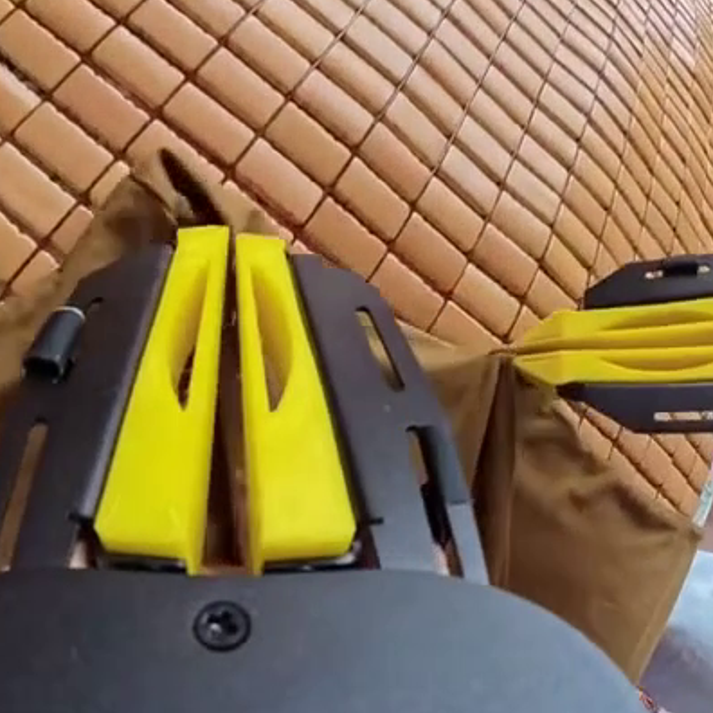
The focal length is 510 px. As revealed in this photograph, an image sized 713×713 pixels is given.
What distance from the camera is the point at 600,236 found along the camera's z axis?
0.31 m

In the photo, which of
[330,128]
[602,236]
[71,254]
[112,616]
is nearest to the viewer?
[112,616]

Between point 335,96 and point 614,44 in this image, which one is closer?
point 335,96

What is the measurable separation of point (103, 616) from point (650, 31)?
548 mm

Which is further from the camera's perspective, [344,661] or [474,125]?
[474,125]

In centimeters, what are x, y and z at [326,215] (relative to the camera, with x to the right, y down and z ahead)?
(-1.3, -6.3, 22.2)

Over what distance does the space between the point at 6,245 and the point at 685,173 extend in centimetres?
48.5

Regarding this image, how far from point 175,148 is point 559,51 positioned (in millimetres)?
278

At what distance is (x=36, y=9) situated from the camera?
0.15 m

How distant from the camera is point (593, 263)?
12.10 inches

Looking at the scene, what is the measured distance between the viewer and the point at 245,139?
202 millimetres

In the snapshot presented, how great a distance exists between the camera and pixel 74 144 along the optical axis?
167 millimetres

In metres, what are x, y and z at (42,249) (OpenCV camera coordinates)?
(-0.119, -0.037, 0.165)

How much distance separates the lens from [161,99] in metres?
0.18

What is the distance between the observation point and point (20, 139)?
156 mm

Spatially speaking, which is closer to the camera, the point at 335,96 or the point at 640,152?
the point at 335,96

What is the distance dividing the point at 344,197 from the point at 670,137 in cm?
32.8

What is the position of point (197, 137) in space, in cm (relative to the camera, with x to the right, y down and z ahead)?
(-6.6, -9.1, 19.1)

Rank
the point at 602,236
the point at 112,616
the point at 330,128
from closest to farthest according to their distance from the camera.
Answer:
the point at 112,616 < the point at 330,128 < the point at 602,236

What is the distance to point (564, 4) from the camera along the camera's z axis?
31.1cm

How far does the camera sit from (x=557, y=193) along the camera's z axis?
29.4cm

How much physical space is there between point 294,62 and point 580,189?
201 mm

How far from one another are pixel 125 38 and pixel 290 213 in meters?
0.11
